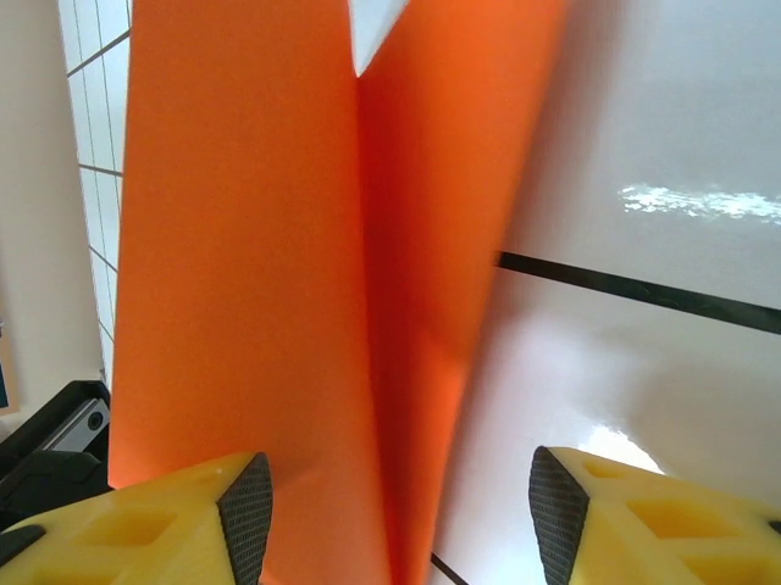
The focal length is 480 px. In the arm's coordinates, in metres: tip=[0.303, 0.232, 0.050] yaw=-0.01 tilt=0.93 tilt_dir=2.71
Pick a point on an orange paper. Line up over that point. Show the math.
Orange paper: at (315, 210)
Where the gripper would land: (526, 421)
Offset right in the picture ≈ -0.028 m
Offset up in the picture ≈ 0.053 m
Picture right, in the arm's axes = (cos(yaw), sin(yaw)) = (cos(-0.01), sin(-0.01)) = (1.000, -0.010)
Picture up, in the arm's axes = (-sin(yaw), cos(yaw)) = (0.010, 1.000)
Move = offset right · picture right + offset up · picture up = -0.028 · (1.000, -0.010) + 0.053 · (0.010, 1.000) = (-0.027, 0.053) m
New position = tip + move = (0.303, 0.232) + (-0.027, 0.053) = (0.276, 0.285) m
Distance to move = √((-0.027)² + 0.053²) = 0.059 m
Lined up to begin with (within 0.02 m)? 0.059 ≥ 0.02, so no
